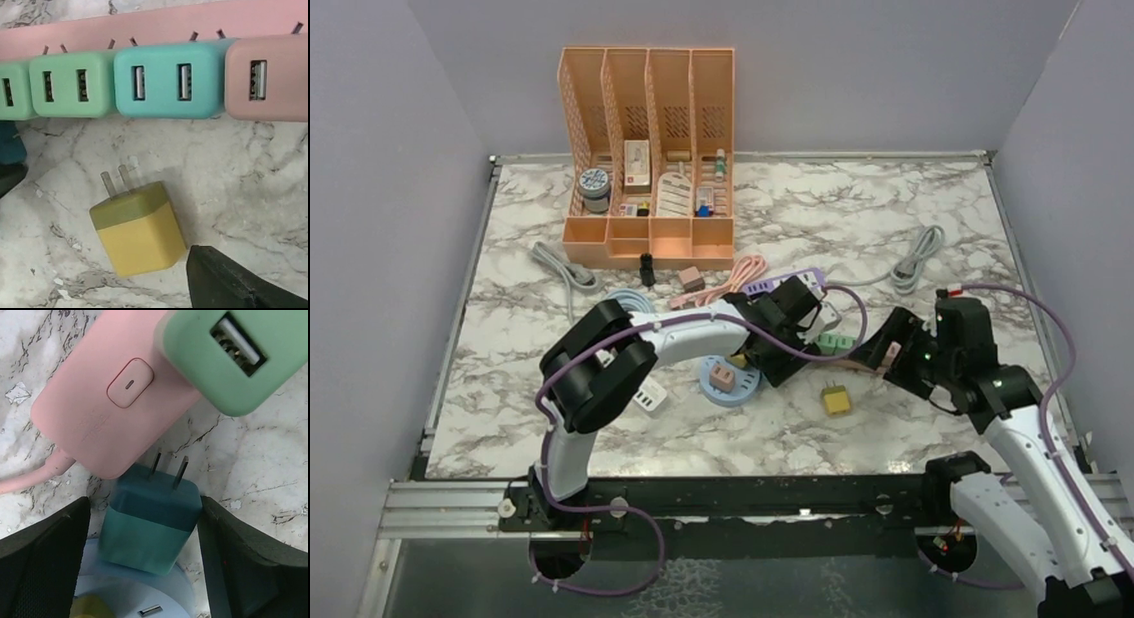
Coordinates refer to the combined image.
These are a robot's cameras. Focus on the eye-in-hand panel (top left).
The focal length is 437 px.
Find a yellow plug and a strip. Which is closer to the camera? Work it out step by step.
Yellow plug: at (139, 231), depth ≈ 23.4 cm
Strip: at (275, 17), depth ≈ 16.7 cm
Depths: 16.7 < 23.4
Closer to the camera: strip
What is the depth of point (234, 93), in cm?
14.0
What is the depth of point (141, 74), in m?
0.158
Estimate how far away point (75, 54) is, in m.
0.169
